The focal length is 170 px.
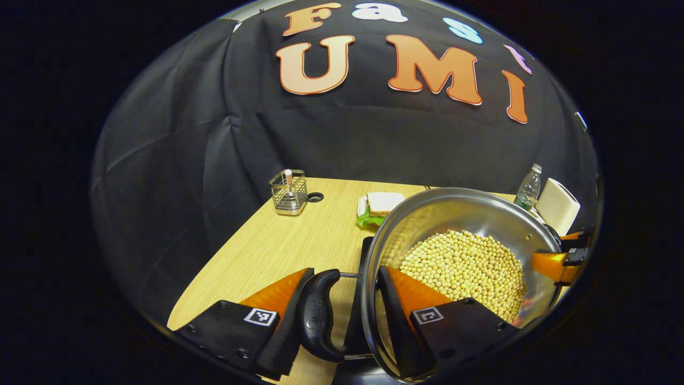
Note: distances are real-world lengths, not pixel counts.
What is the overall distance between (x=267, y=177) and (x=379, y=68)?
2.074ft

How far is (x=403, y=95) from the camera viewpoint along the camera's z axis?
1.334 ft

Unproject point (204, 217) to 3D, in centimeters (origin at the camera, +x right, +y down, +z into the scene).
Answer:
(-47.1, 9.2, 43.5)

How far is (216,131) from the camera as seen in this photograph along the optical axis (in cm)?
45.3

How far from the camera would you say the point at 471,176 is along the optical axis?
487 mm

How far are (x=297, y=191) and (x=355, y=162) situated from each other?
26.2cm

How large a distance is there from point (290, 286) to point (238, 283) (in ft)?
0.644

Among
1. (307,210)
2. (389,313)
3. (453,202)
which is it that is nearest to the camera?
(389,313)

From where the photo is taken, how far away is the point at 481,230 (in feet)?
0.578

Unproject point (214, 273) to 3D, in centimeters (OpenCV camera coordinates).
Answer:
(-23.0, 16.4, 20.7)

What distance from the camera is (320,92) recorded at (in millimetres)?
452

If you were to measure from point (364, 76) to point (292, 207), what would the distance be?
1.599 ft

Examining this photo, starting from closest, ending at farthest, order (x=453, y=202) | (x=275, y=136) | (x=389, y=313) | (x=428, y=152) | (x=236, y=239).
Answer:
1. (x=389, y=313)
2. (x=453, y=202)
3. (x=236, y=239)
4. (x=428, y=152)
5. (x=275, y=136)

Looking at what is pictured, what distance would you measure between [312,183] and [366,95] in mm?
380

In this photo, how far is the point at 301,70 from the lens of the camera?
1.378 feet

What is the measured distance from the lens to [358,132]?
510 mm

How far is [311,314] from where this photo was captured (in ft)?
0.231

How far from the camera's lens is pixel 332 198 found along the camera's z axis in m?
0.488

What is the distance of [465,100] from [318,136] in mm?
526

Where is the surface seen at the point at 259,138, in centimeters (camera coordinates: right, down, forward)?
(-32.7, -25.0, 58.1)

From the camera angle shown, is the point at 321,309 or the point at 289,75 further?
the point at 289,75

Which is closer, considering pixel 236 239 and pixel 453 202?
pixel 453 202

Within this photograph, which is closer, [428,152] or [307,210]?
[307,210]
